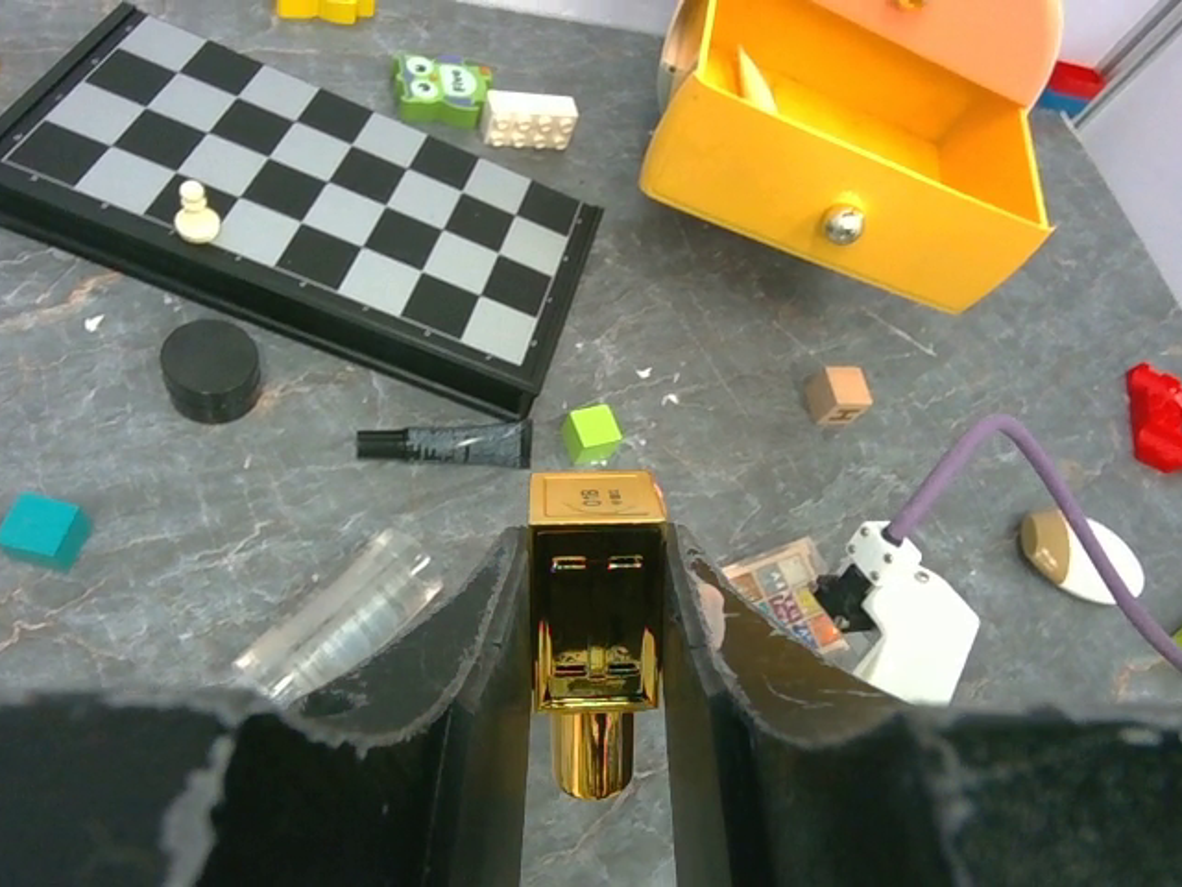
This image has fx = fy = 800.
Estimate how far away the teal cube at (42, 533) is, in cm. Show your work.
Physical span: about 2.8 cm
Edge pixels: (33, 563), (54, 499)
Apparent span = sqrt((54 - 33)^2 + (563 - 499)^2) = 67 px
Depth = focal length * physical span / apparent span = 800 * 2.8 / 67 = 33.4 cm
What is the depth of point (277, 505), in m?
0.409
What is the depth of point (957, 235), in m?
0.446
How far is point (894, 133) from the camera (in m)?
0.571
